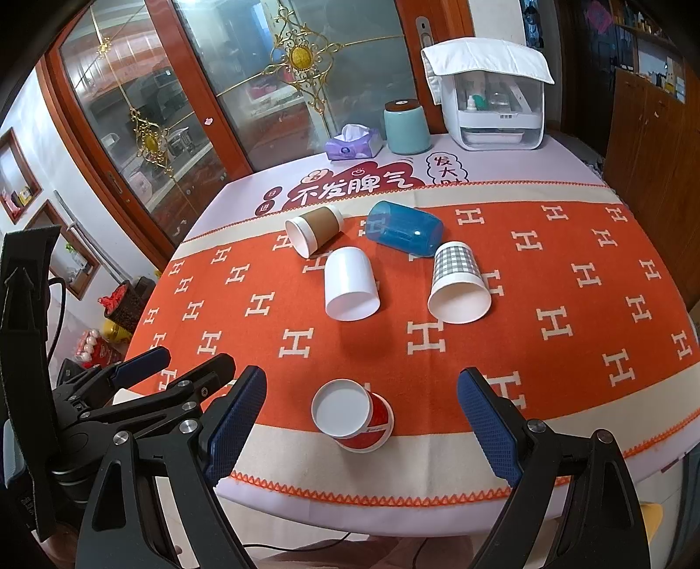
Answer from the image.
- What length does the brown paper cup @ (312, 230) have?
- 10.1 centimetres.
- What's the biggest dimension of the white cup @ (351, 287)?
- 10.3 centimetres.
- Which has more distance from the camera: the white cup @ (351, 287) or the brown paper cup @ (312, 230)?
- The brown paper cup.
